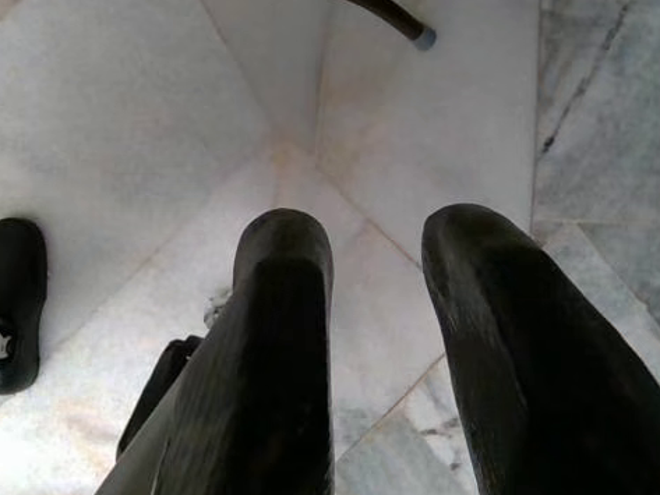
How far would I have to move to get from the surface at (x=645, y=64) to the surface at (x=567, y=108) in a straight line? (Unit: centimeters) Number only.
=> 11.0
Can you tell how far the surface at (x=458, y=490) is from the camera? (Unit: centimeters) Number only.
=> 67.9
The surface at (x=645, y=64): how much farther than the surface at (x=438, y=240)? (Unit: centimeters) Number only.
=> 58.8
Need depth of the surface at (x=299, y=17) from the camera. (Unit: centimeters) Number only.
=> 64.1
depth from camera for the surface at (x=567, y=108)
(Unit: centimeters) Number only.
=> 67.8
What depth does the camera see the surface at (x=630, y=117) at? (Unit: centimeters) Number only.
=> 68.6
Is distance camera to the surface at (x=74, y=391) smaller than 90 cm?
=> Yes
